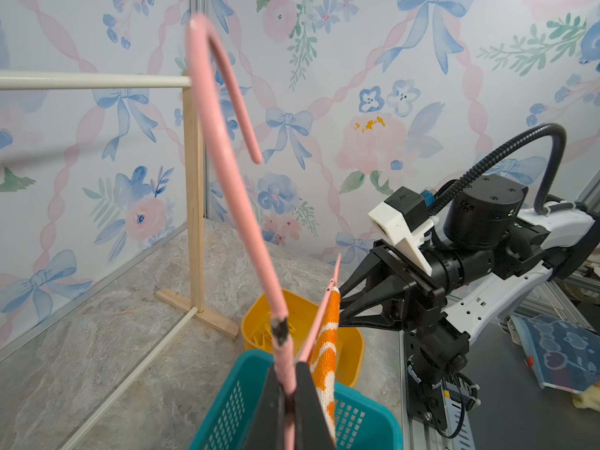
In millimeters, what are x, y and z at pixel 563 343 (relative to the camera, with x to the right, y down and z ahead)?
(633, 267, 631)

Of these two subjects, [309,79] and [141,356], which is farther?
[309,79]

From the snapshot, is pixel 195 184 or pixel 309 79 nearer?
pixel 195 184

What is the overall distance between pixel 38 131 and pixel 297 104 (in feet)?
1.808

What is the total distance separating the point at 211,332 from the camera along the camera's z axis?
546 millimetres

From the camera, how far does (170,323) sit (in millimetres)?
542

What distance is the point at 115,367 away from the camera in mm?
449

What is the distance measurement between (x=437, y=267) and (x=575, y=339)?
2.160 feet

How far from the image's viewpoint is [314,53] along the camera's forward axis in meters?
0.641

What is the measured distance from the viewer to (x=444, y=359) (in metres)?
0.474

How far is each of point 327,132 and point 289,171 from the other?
6.38 inches

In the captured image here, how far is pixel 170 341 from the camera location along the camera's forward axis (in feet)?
1.668

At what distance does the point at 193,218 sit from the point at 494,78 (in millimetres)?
685

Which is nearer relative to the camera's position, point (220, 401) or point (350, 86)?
point (220, 401)

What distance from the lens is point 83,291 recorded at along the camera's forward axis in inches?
22.59

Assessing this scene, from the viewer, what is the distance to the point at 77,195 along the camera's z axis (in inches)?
20.00

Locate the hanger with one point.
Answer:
[224, 155]

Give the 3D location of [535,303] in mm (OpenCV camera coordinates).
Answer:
(766, 240, 855)
